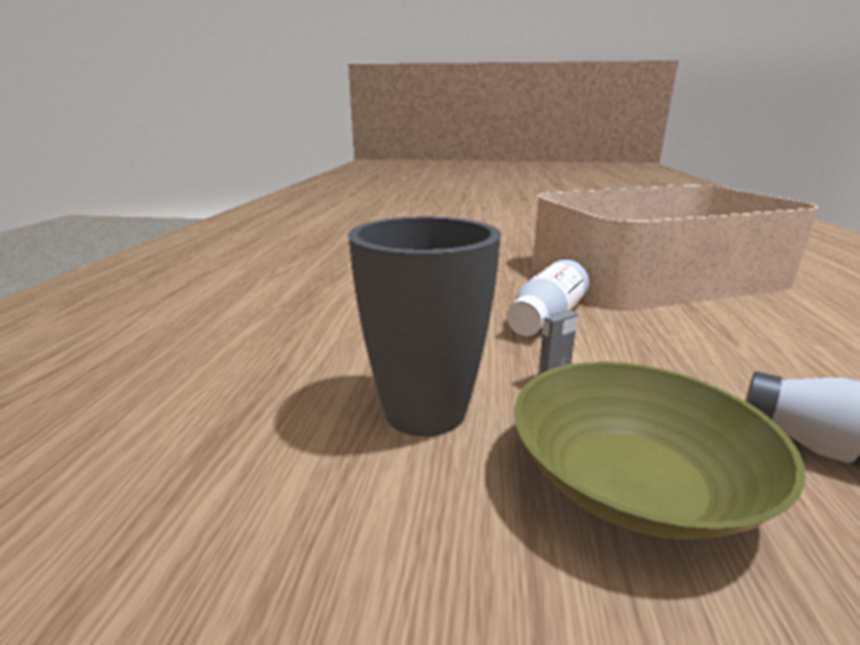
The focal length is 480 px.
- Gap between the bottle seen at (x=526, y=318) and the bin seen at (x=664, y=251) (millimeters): 7 millimeters
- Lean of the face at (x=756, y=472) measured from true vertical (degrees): 38 degrees
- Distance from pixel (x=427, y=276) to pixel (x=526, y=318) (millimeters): 179 millimeters
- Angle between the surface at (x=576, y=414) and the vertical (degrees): 46 degrees
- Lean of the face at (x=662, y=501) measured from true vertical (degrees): 90 degrees
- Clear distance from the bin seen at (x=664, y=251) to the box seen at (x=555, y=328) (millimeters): 145 millimeters
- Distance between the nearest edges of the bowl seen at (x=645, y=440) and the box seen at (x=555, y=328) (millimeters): 27 millimeters
